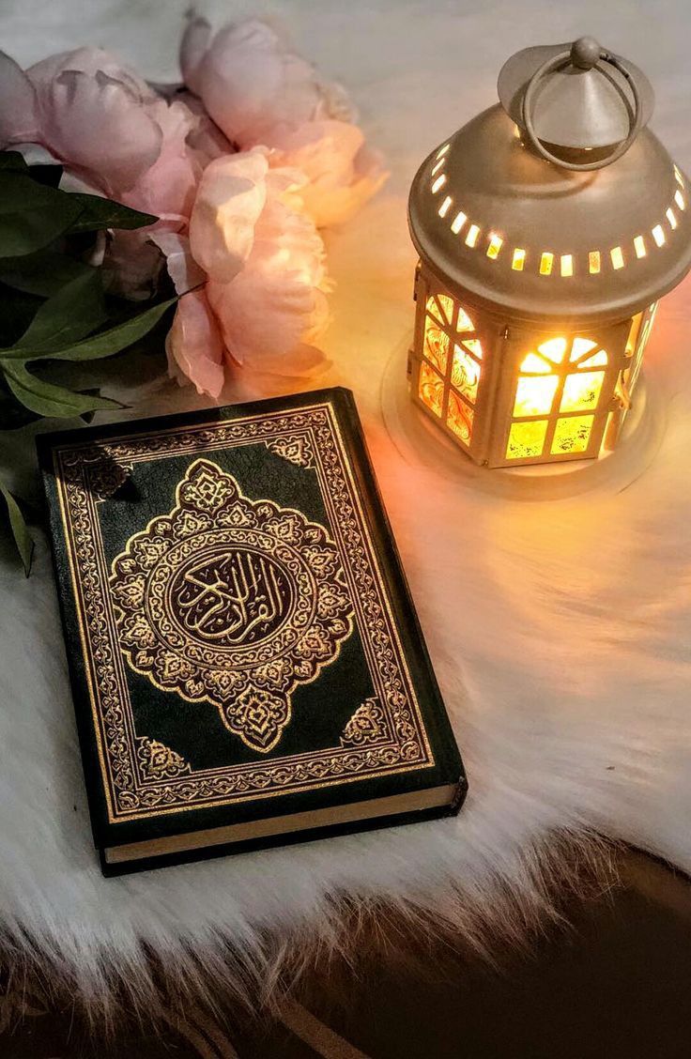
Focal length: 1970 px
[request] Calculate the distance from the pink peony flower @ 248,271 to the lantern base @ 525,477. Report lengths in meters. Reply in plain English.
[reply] The distance of the pink peony flower @ 248,271 from the lantern base @ 525,477 is about 0.164 meters.
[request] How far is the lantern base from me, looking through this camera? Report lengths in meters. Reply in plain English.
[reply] Relative to the camera, the lantern base sits at a depth of 0.920 meters.
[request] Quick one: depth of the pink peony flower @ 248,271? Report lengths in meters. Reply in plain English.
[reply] The z-distance from the camera to the pink peony flower @ 248,271 is 0.867 meters.
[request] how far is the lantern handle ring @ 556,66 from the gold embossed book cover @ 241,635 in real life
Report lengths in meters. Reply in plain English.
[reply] The gold embossed book cover @ 241,635 and the lantern handle ring @ 556,66 sit about 0.274 meters from each other.
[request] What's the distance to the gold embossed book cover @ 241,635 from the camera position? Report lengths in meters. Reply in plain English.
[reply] The picture puts the gold embossed book cover @ 241,635 at a depth of 0.859 meters.
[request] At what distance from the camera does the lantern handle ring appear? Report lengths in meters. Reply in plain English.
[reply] The depth at the lantern handle ring is 0.781 meters.
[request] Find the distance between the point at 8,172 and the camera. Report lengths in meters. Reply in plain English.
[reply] Measured from the camera, the point at 8,172 is 0.842 meters away.
